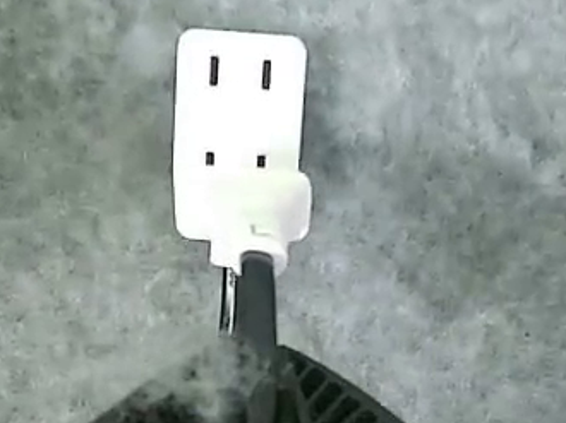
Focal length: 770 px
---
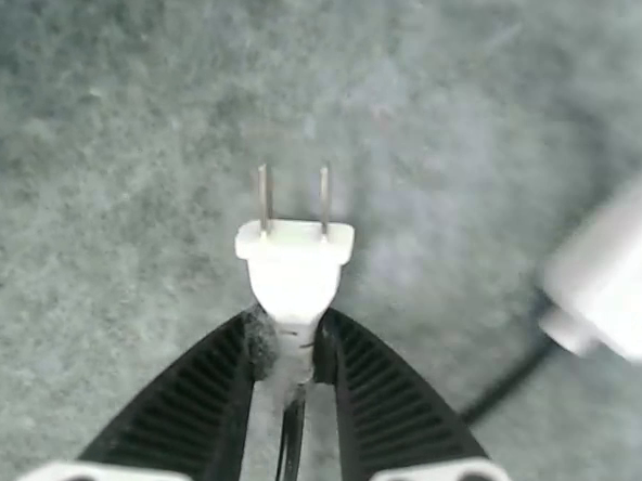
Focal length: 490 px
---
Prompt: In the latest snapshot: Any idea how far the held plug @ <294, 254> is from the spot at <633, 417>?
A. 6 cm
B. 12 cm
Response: B

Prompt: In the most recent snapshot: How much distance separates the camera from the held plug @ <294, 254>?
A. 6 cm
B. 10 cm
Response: B

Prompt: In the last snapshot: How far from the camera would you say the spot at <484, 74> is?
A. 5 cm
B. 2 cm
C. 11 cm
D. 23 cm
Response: C

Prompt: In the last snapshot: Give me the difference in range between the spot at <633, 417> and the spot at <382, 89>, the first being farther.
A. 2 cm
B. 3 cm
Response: B

